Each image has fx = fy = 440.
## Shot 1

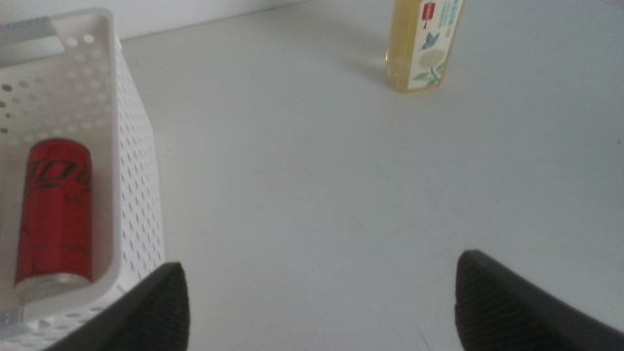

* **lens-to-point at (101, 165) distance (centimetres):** 45.8
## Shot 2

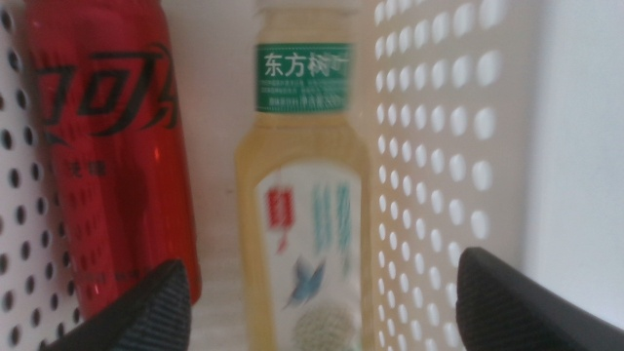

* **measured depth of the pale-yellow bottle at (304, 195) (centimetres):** 17.2
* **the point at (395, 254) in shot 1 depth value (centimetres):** 39.9
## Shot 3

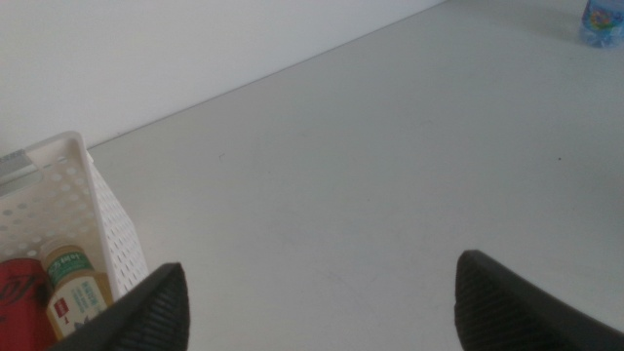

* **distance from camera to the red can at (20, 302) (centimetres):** 41.0
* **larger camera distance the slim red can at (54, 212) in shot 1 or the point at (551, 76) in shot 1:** point at (551, 76) in shot 1
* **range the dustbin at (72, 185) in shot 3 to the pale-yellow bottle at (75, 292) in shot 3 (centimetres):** 11.7
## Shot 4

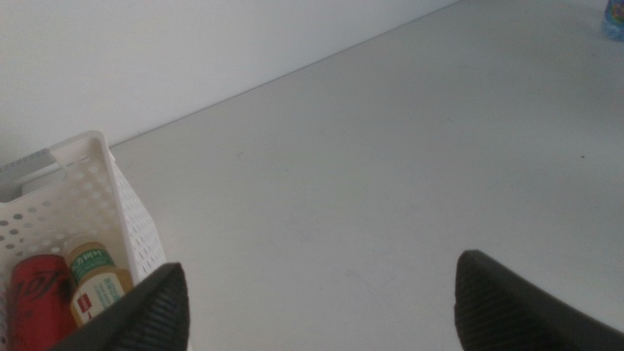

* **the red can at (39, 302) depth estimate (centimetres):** 41.5
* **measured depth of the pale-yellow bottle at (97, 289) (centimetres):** 40.7
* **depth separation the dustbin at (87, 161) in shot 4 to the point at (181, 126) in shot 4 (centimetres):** 20.2
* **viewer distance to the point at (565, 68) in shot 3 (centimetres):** 57.2
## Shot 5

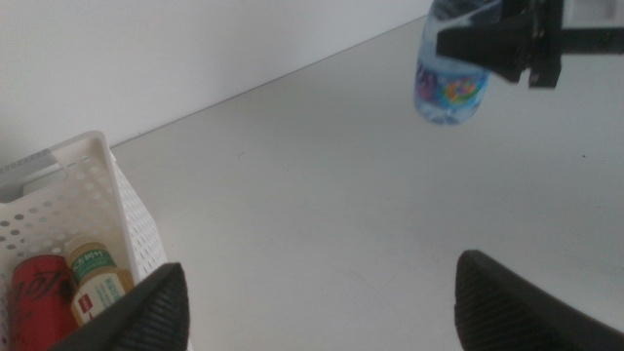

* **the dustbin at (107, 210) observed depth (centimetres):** 49.9
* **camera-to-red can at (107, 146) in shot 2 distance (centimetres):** 16.9
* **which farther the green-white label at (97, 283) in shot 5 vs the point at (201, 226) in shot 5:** point at (201, 226) in shot 5
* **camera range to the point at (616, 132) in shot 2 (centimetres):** 25.3
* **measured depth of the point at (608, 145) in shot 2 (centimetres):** 25.3
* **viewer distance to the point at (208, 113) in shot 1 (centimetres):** 51.2
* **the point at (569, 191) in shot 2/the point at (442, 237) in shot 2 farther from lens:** point at (569, 191) in shot 2
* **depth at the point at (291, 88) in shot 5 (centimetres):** 65.9
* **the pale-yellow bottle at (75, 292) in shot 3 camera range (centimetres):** 39.9
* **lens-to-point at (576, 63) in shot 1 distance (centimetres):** 51.5
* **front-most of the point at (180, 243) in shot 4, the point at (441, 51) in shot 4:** point at (180, 243) in shot 4
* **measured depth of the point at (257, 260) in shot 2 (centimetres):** 17.9
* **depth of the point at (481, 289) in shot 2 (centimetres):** 10.4
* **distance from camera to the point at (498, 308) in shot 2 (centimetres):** 9.7
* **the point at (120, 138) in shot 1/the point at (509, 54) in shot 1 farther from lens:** point at (509, 54) in shot 1
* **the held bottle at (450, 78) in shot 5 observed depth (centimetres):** 36.8
